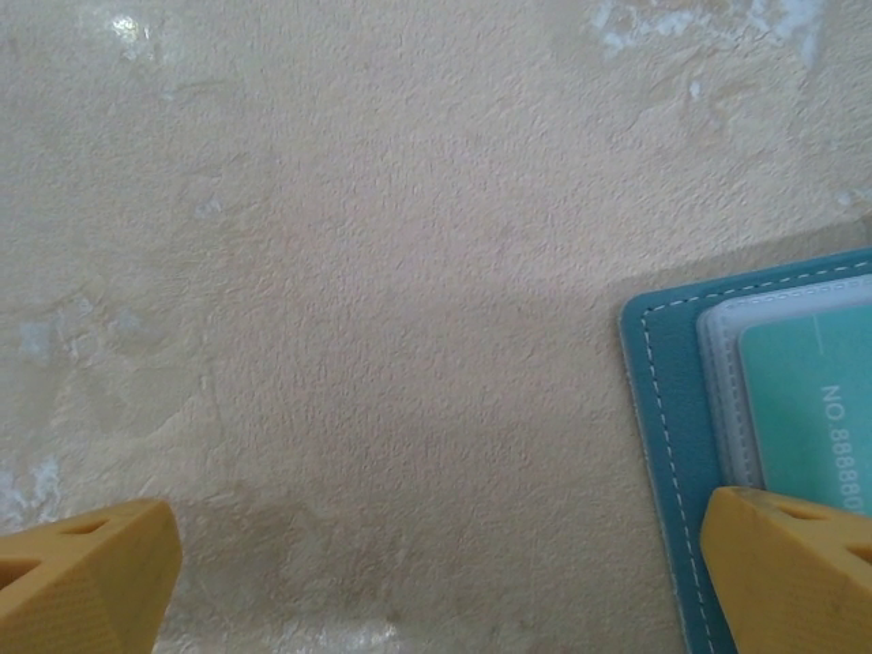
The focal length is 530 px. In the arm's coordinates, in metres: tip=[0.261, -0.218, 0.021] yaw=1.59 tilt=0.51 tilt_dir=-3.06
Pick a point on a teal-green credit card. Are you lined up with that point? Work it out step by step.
Teal-green credit card: pixel (807, 367)
Going straight down, the gripper lands at: (436, 506)
Gap right in the image ≈ 0.062 m
Gap up in the image ≈ 0.027 m
Image right, in the arm's axes = (cos(yaw), sin(yaw)) = (cos(1.59), sin(1.59)) = (-0.019, 1.000)
Image up, in the arm's axes = (-sin(yaw), cos(yaw)) = (-1.000, -0.019)
Move = gap right · image right + gap up · image up = 0.062 · (-0.019, 1.000) + 0.027 · (-1.000, -0.019) = (-0.028, 0.061) m
New position = tip + move = (0.261, -0.218) + (-0.028, 0.061) = (0.233, -0.157) m
Length of the move = √((-0.028)² + 0.061²) = 0.067 m
Lined up (within 0.02 m)? 0.067 ≥ 0.02, so no
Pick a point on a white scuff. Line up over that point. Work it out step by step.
White scuff: pixel (624, 23)
Going straight down, the gripper lands at: (436, 506)
Gap right in the image ≈ 0.036 m
Gap up in the image ≈ 0.091 m
Image right, in the arm's axes = (cos(yaw), sin(yaw)) = (cos(1.59), sin(1.59)) = (-0.019, 1.000)
Image up, in the arm's axes = (-sin(yaw), cos(yaw)) = (-1.000, -0.019)
Move = gap right · image right + gap up · image up = 0.036 · (-0.019, 1.000) + 0.091 · (-1.000, -0.019) = (-0.092, 0.034) m
New position = tip + move = (0.261, -0.218) + (-0.092, 0.034) = (0.169, -0.184) m
Length of the move = √((-0.092)² + 0.034²) = 0.098 m
Already lined up (within 0.02 m)? 0.098 ≥ 0.02, so no
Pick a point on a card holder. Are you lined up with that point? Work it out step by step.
Card holder: pixel (676, 414)
Going straight down, the gripper lands at: (436, 506)
Gap right in the image ≈ 0.042 m
Gap up in the image ≈ 0.018 m
Image right, in the arm's axes = (cos(yaw), sin(yaw)) = (cos(1.59), sin(1.59)) = (-0.019, 1.000)
Image up, in the arm's axes = (-sin(yaw), cos(yaw)) = (-1.000, -0.019)
Move = gap right · image right + gap up · image up = 0.042 · (-0.019, 1.000) + 0.018 · (-1.000, -0.019) = (-0.019, 0.042) m
New position = tip + move = (0.261, -0.218) + (-0.019, 0.042) = (0.242, -0.176) m
Length of the move = √((-0.019)² + 0.042²) = 0.046 m
Lined up (within 0.02 m)? 0.046 ≥ 0.02, so no
